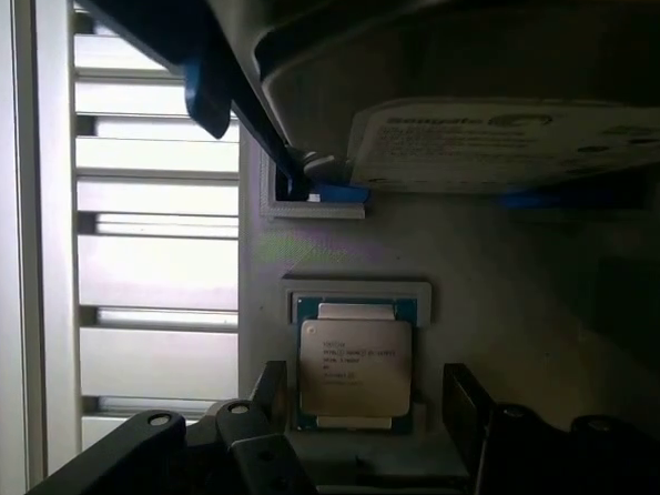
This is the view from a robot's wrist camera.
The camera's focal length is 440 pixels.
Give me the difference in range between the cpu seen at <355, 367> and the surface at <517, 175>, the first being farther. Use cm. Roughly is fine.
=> 5
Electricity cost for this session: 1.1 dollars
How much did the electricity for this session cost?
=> The electricity for this session cost 1.1 dollars.
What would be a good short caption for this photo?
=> Robot gripper over a computer processor
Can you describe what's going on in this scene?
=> A square computer processor sits in a grey holder between the dark fingers of a gripper. Above it, a Seagate hard drive hangs over the grey surface, with blue parts beside it. Bright, pale slats run down the left side.
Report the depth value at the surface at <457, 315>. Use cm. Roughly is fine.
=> 17
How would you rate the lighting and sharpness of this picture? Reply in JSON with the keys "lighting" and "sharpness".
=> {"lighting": "uneven, bright on the left and dark on the right", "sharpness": "somewhat soft and grainy"}
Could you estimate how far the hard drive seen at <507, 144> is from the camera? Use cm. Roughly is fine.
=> 8
